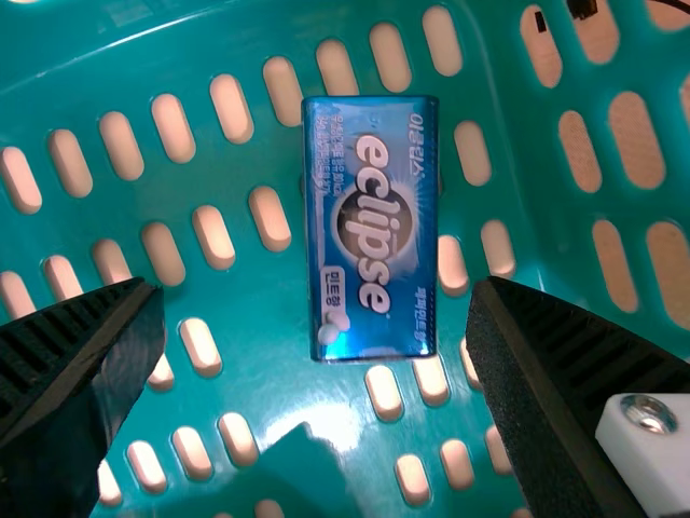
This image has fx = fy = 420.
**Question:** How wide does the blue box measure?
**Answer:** 3.6 cm

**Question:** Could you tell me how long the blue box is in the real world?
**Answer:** 7.2 cm

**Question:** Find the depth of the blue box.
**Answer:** 11.2 cm

